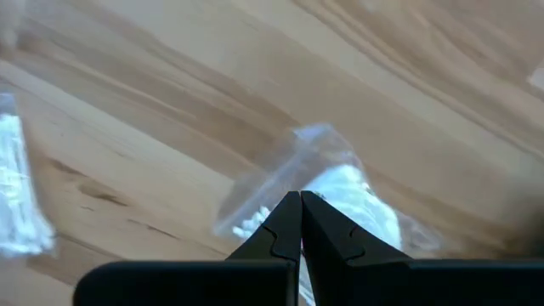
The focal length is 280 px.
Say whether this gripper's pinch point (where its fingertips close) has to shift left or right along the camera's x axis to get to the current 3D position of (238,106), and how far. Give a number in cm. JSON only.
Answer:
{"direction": "left", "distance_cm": 3.4}

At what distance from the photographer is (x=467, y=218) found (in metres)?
0.184

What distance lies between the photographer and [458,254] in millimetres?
191

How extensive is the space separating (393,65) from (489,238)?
13.7 centimetres

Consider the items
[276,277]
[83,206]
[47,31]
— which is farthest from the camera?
[83,206]

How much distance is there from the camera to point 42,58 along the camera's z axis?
0.522ft

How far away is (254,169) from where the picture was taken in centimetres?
17.6

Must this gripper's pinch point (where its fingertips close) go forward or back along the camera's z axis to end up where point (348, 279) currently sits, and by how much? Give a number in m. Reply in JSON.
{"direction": "back", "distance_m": 0.053}

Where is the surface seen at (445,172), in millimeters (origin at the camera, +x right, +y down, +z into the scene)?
(107, 12, 175)

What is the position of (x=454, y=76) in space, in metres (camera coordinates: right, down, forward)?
(0.103, -0.045, 0.160)

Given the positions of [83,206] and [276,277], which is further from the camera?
[83,206]

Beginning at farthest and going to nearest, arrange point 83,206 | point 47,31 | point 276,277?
point 83,206 > point 47,31 > point 276,277

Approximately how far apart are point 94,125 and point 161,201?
6.2 centimetres

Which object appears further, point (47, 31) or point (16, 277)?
point (16, 277)

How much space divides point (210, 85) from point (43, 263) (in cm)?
17.9

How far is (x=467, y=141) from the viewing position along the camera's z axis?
0.170 m

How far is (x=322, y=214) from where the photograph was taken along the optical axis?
0.271 feet

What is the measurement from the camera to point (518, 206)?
7.11 inches

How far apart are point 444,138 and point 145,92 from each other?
183 mm

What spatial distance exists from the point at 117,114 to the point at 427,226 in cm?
21.2

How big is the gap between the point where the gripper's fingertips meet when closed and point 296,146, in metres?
0.066

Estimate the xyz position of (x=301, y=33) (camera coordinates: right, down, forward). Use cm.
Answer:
(1.3, -6.7, 15.4)

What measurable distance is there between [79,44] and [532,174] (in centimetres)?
28.7

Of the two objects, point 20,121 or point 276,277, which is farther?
point 20,121

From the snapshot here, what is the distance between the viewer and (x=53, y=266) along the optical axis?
0.198m

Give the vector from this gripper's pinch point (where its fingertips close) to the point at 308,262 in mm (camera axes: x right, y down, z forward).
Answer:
(-1, 17, -19)

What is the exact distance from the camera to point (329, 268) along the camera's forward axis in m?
0.068
